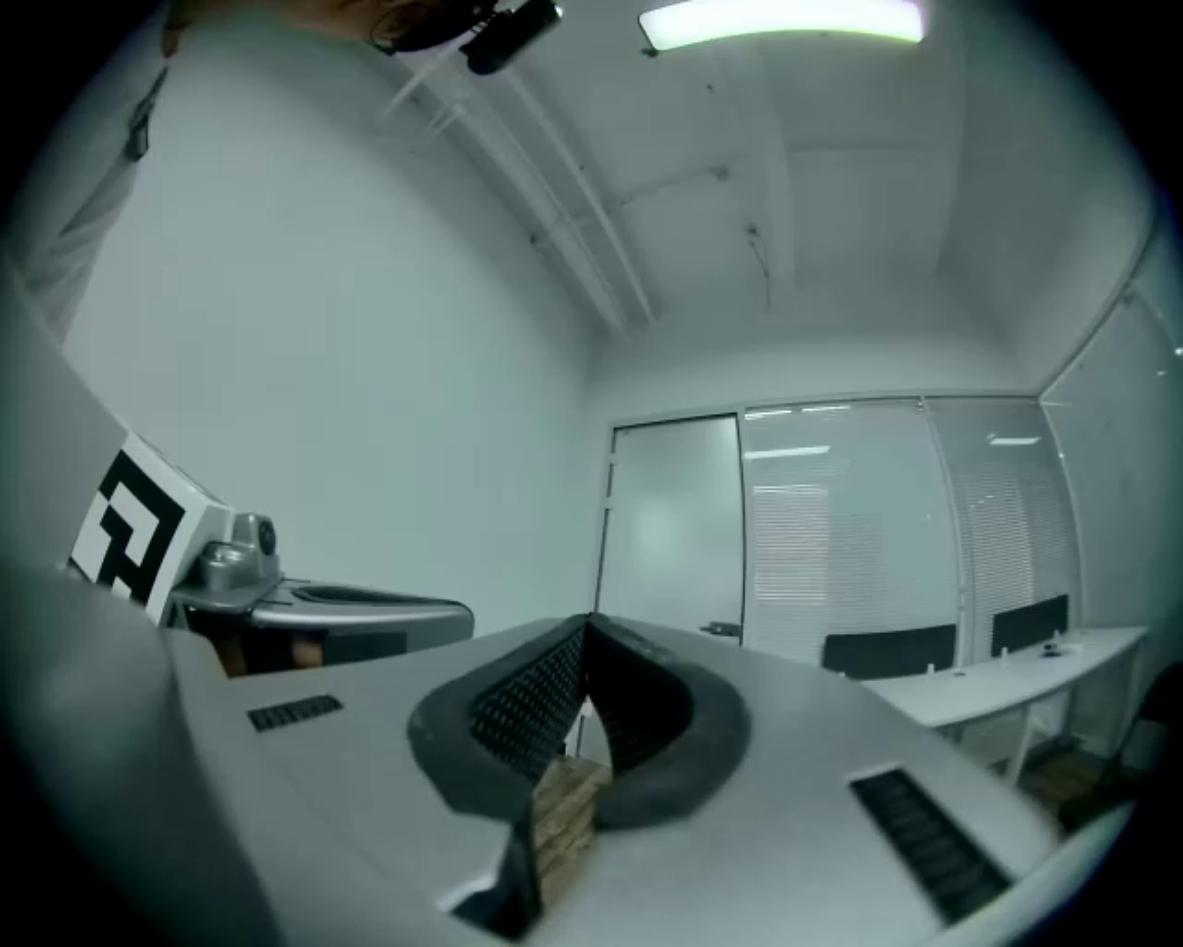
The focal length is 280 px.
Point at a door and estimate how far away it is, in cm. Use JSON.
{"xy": [675, 526], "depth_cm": 167.6}
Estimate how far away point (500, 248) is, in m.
1.52
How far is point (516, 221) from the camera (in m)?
1.66
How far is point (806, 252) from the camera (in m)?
1.57
